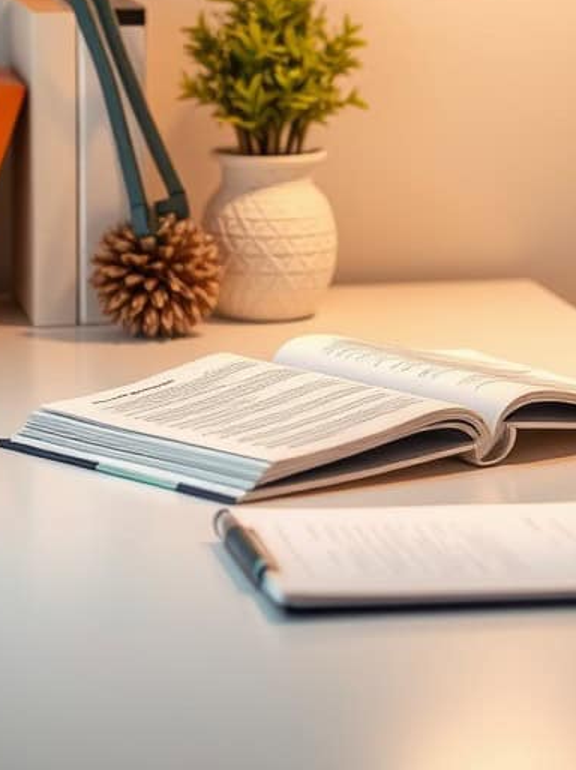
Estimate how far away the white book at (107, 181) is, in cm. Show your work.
Opposite edges: (81, 38), (81, 327)
Physical size ≈ 21.4 cm
Size in pixels = 327 - 38 = 289 px
Focal length ≈ 3290 px
Distance = focal length × physical size / size in pixels = 3290 × 21.4 / 289 = 243.6 cm
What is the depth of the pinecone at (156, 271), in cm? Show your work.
Opposite edges: (91, 278), (221, 278)
Physical size ≈ 9.4 cm
Size in pixels = 221 - 91 = 130 px
Distance = focal length × physical size / size in pixels = 3290 × 9.4 / 130 = 237.9 cm
